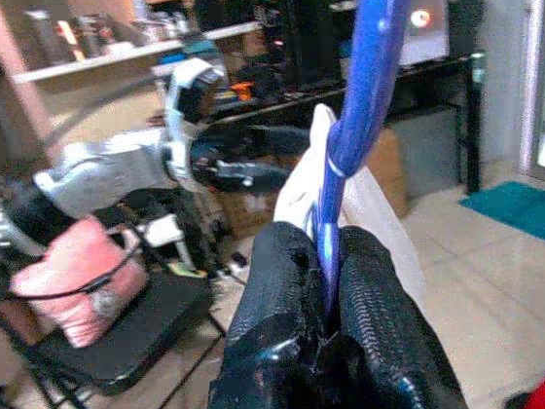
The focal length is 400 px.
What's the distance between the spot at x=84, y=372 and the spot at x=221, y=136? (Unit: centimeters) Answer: 79.8 centimeters
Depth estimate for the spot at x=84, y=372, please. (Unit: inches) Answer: 35.5 inches
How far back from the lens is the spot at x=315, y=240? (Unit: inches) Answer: 3.2 inches
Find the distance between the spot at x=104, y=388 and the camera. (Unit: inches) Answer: 34.3 inches
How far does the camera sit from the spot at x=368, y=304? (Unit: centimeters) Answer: 6.4 centimeters
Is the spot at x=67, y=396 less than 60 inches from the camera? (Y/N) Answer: Y
